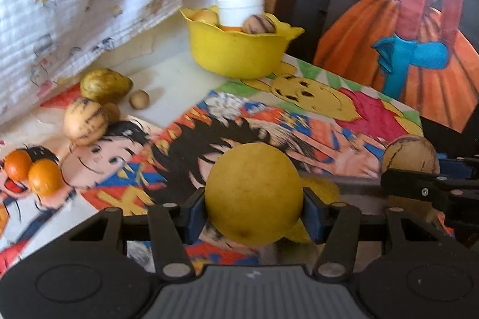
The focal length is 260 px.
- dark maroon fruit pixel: not in the image
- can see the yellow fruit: yes
